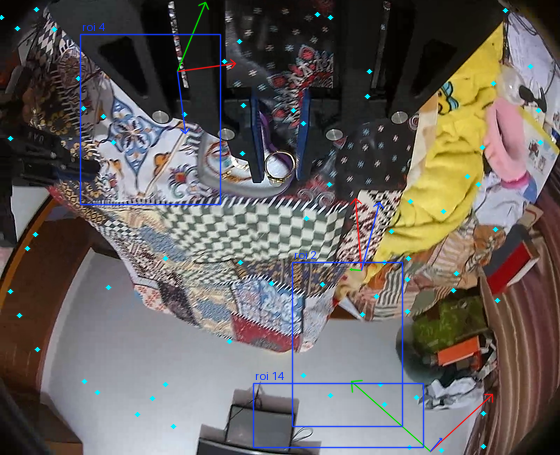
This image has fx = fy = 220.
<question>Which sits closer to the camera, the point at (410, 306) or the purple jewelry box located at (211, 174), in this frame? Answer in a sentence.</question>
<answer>In the depth comparison of the point at (410, 306) and the purple jewelry box located at (211, 174), the closer one is the purple jewelry box located at (211, 174).</answer>
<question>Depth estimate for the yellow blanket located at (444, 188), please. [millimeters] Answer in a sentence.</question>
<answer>From the viewpoint of this photo, the yellow blanket located at (444, 188) is 245 millimeters away.</answer>
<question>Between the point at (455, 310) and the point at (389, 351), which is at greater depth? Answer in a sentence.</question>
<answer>Ranking the point at (455, 310) and the point at (389, 351) by depth, the farther comes out as the point at (389, 351).</answer>
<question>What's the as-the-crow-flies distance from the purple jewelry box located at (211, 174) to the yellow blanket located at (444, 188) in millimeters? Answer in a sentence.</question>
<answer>The distance separating the purple jewelry box located at (211, 174) and the yellow blanket located at (444, 188) is roughly 317 millimeters.</answer>
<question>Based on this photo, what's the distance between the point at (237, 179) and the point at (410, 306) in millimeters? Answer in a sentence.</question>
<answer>The segment joining the point at (237, 179) and the point at (410, 306) has a length of 949 millimeters.</answer>
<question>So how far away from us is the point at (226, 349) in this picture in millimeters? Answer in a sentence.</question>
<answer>The z-distance from the camera to the point at (226, 349) is 1277 millimeters.</answer>
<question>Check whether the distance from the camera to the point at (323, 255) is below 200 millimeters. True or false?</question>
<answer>False.</answer>
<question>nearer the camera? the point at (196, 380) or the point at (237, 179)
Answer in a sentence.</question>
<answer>Of the two, the point at (196, 380) and the point at (237, 179), the one nearest the camera is the point at (237, 179).</answer>
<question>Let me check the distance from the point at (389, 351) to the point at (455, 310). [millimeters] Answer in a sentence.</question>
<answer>The real-world distance between the point at (389, 351) and the point at (455, 310) is approximately 562 millimeters.</answer>
